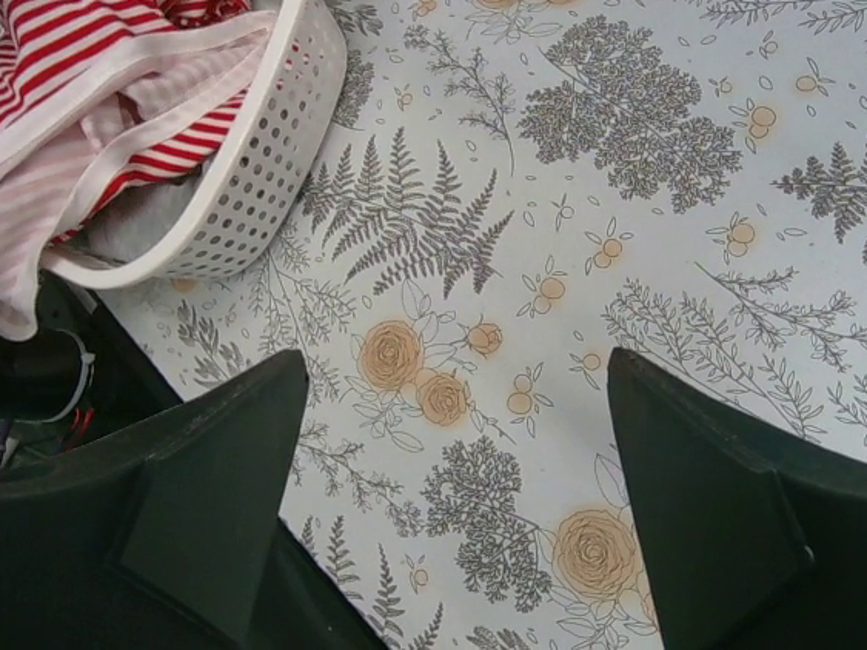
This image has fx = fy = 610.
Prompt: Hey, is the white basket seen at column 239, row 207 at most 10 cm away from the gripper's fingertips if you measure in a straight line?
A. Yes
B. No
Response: B.

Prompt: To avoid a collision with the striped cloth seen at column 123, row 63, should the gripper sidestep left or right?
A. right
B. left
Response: A.

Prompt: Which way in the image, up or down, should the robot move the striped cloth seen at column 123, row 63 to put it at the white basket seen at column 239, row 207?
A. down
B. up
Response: A.

